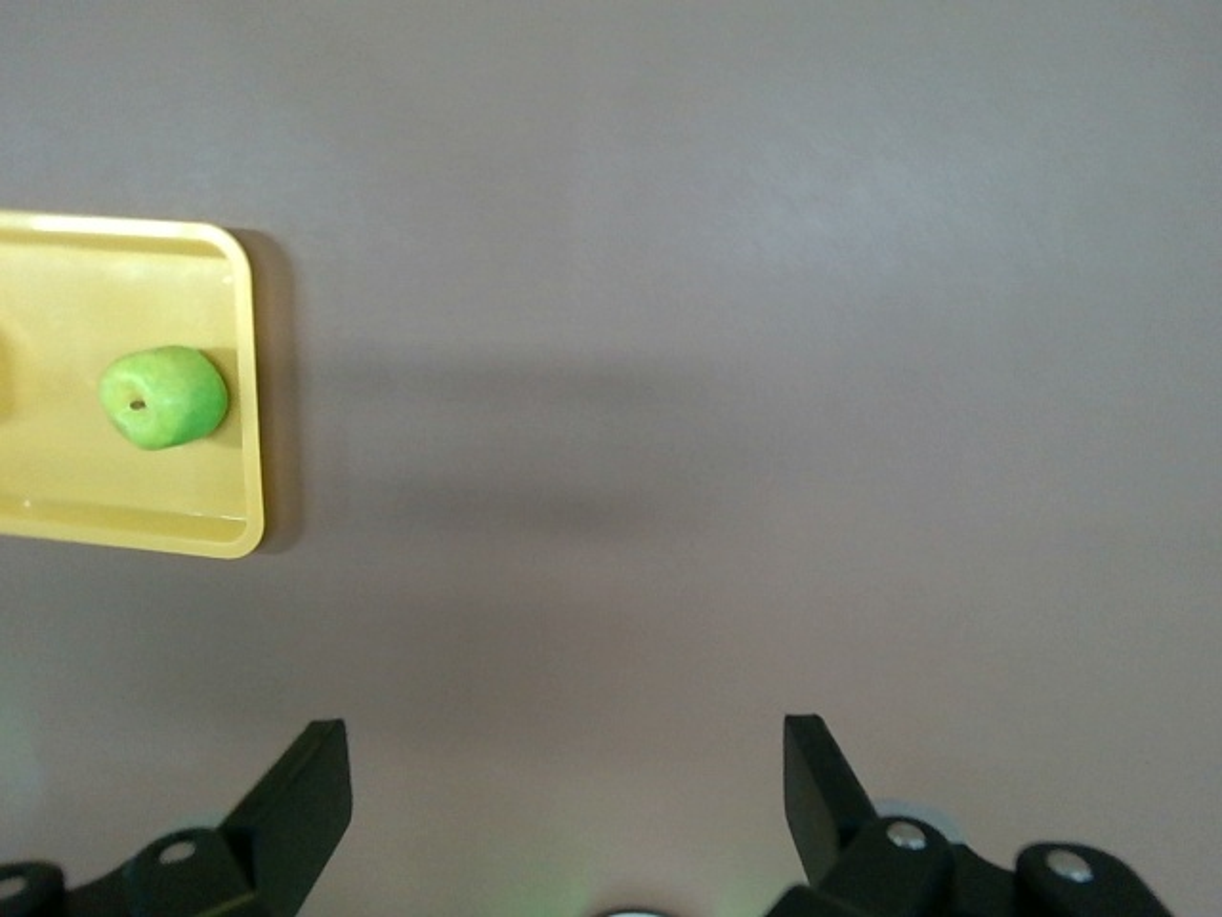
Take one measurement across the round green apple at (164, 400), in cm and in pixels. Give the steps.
Actual span ≈ 7.2 cm
Opposite edges: (148, 350), (179, 444)
Span in pixels = sqrt((179 - 148)^2 + (444 - 350)^2) = 99 px
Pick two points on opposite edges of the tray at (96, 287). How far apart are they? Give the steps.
Actual span ≈ 26.0 cm
Opposite edges: (131, 220), (131, 547)
Span in pixels = 547 - 220 = 327 px
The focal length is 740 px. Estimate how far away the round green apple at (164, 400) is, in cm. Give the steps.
Distance = focal length * actual span / span in pixels = 740 * 7.2 / 99 = 53.8 cm
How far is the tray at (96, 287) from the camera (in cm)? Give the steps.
Distance = focal length * actual span / span in pixels = 740 * 26.0 / 327 = 58.8 cm
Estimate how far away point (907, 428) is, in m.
0.533
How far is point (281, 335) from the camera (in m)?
0.581
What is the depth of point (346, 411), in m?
0.589
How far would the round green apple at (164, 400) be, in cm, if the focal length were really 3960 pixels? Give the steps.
Distance = focal length * actual span / span in pixels = 3960 * 7.2 / 99 = 288.0 cm
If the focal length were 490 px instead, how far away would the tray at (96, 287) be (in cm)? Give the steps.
Distance = focal length * actual span / span in pixels = 490 * 26.0 / 327 = 39.0 cm
